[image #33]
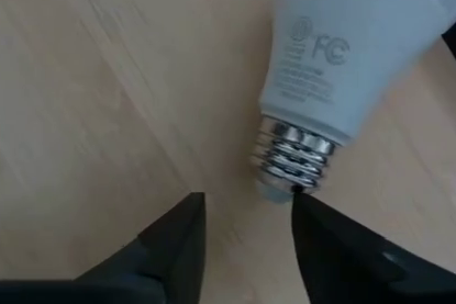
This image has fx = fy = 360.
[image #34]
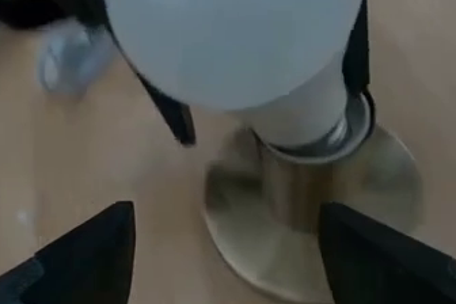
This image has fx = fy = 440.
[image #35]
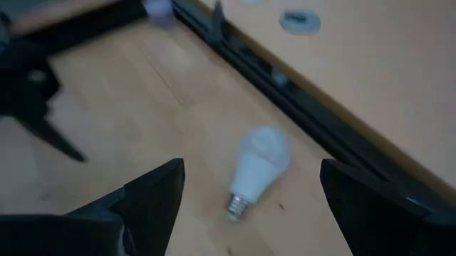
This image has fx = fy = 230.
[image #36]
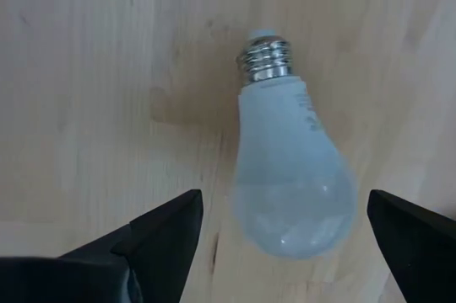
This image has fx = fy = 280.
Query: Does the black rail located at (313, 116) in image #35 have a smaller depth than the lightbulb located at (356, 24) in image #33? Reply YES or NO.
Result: NO
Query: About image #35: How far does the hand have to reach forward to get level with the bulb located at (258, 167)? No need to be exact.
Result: Around 122 millimetres
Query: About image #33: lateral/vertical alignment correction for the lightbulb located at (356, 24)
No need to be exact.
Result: Right: 26 millimetres, then up: 53 millimetres
